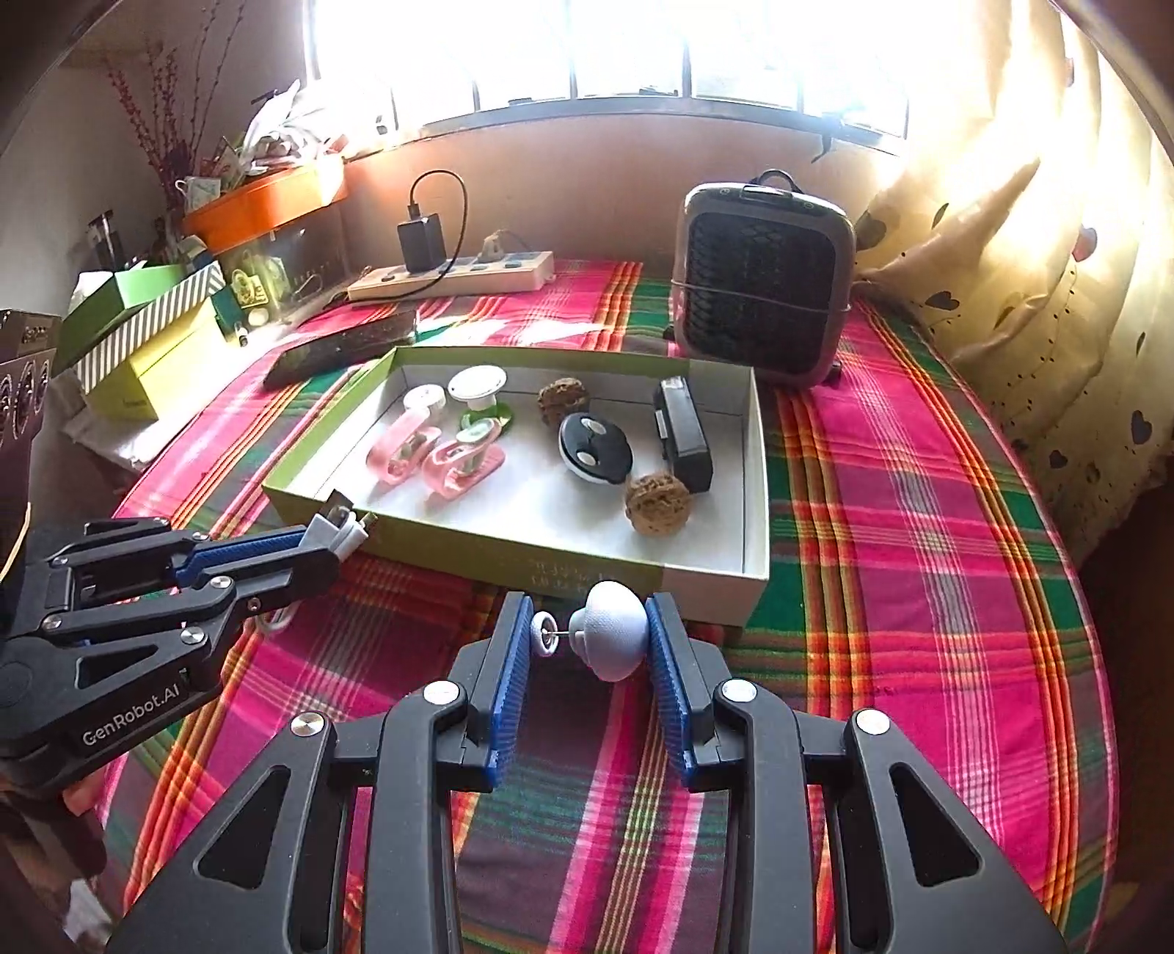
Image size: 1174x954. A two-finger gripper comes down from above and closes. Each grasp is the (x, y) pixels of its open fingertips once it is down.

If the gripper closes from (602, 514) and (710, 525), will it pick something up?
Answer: Yes

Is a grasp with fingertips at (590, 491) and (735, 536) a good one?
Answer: No

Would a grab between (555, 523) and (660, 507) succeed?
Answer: No

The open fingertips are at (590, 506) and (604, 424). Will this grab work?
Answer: Yes

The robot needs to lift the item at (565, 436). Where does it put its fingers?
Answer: [[549, 461], [641, 450]]

